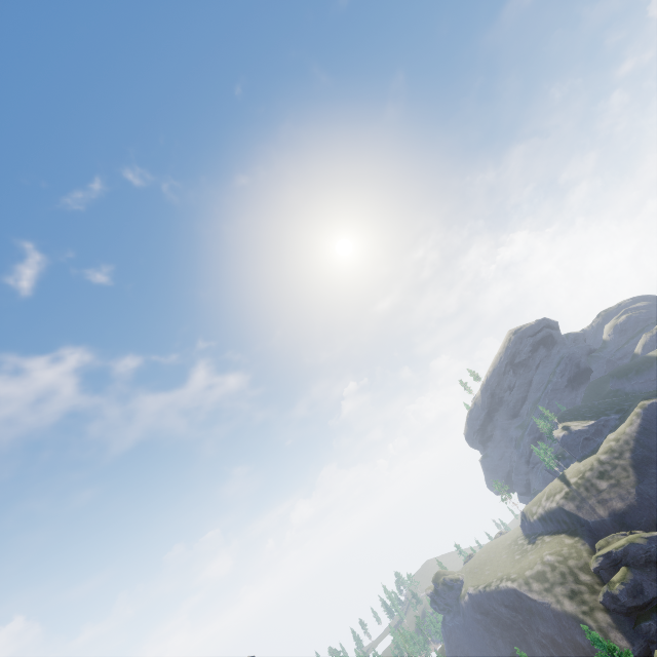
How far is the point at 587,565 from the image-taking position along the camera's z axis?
237ft

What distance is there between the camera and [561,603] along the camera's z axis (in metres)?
68.9

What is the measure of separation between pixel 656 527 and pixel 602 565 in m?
15.4

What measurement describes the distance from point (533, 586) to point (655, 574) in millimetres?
23580

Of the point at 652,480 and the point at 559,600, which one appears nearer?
the point at 559,600

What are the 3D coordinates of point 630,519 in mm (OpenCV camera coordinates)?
(67240, 42582, 73062)

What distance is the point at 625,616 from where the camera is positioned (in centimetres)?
6125

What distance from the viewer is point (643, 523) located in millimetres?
71188

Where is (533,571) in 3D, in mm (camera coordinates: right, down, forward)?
(48745, 57785, 78188)

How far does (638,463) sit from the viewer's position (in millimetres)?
79625

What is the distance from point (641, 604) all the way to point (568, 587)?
13.7 m

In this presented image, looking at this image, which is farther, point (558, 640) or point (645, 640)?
point (558, 640)

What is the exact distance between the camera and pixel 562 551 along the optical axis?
78125 mm

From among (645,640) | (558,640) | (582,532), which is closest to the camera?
(645,640)

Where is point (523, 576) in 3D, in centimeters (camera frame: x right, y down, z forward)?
(4667, 5948, 7881)

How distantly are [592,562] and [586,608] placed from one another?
339 inches

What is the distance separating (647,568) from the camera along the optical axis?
63.0 m

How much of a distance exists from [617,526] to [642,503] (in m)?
7.39

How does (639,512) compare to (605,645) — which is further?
(639,512)

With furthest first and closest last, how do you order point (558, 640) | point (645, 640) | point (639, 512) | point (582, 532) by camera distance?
point (582, 532), point (639, 512), point (558, 640), point (645, 640)

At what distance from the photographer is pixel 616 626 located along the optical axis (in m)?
60.9

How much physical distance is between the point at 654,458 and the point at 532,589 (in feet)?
140

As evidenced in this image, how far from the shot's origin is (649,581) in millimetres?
60938
